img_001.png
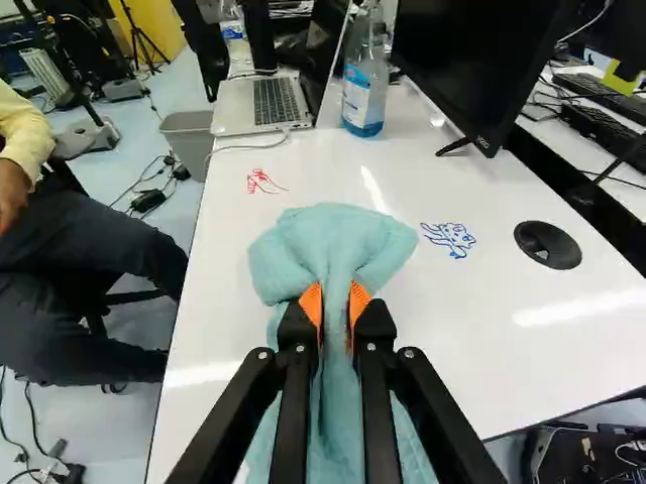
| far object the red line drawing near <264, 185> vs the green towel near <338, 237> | The red line drawing |
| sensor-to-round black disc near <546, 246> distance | 13.3 inches |
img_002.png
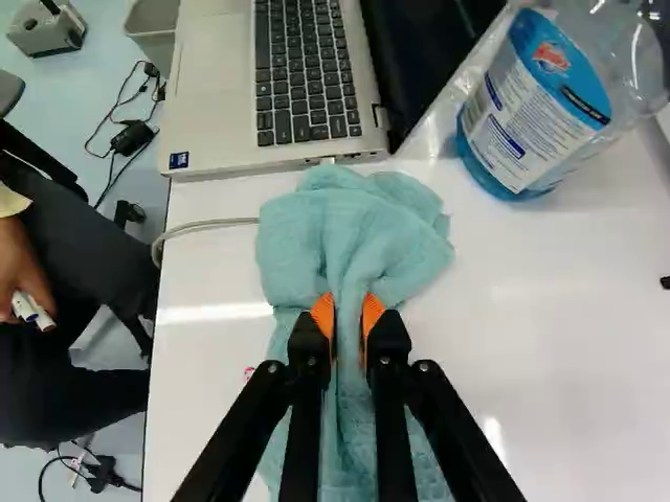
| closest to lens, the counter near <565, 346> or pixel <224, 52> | The counter near <565, 346> |
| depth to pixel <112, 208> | 43.9 inches |
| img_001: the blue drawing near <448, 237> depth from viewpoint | 13.9 inches |
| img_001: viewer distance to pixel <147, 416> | 33.8 inches |
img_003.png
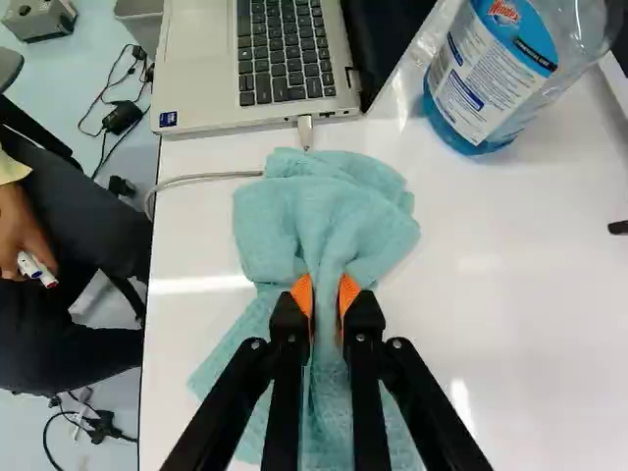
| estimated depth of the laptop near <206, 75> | 10.1 inches |
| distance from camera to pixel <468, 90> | 7.6 inches |
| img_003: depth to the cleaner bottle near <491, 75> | 6.8 inches |
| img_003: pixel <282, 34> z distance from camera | 10.6 inches |
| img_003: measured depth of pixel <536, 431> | 7.1 inches |
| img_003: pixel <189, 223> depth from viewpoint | 9.0 inches |
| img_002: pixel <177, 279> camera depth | 8.6 inches |
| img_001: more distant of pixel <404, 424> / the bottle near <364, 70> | The bottle near <364, 70> |
